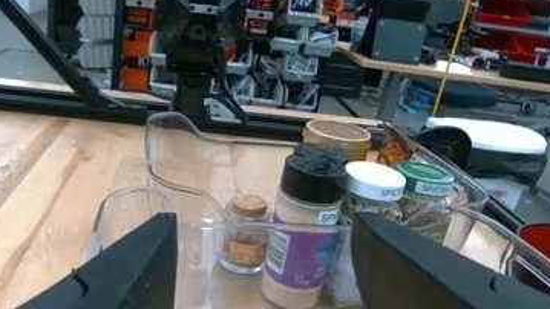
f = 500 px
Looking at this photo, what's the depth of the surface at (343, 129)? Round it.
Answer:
About 0.46 m
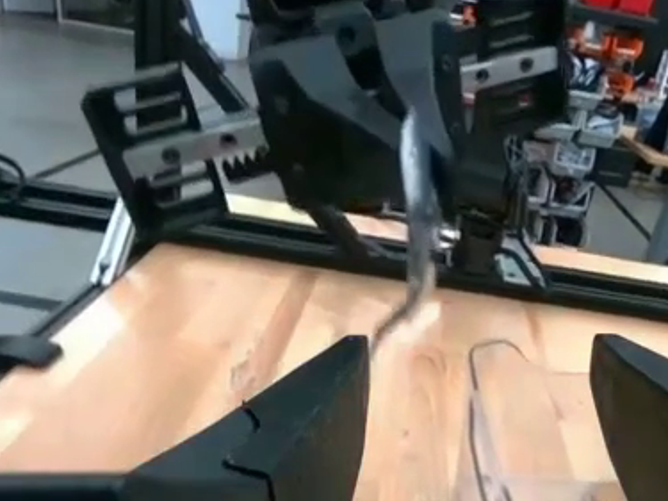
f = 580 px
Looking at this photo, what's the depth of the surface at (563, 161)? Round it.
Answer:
About 2.07 m
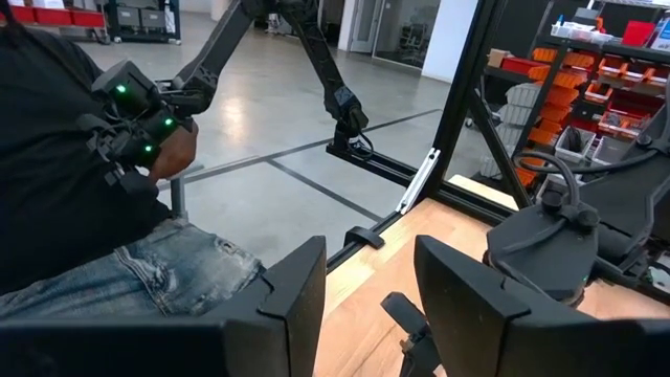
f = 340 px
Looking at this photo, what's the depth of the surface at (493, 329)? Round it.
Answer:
About 0.06 m
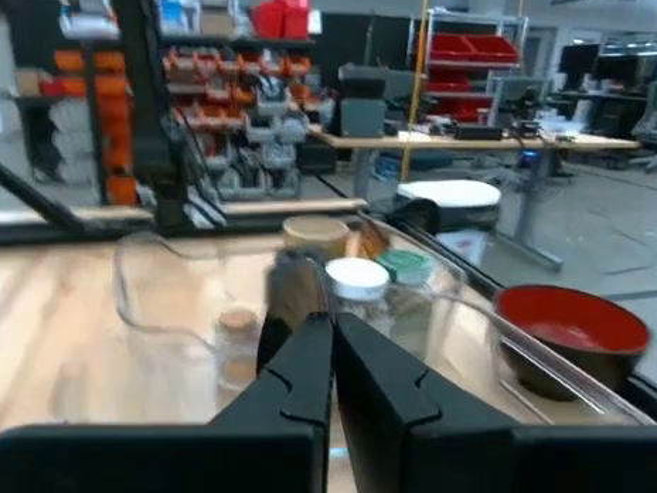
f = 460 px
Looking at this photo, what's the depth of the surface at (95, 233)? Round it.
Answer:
About 0.64 m
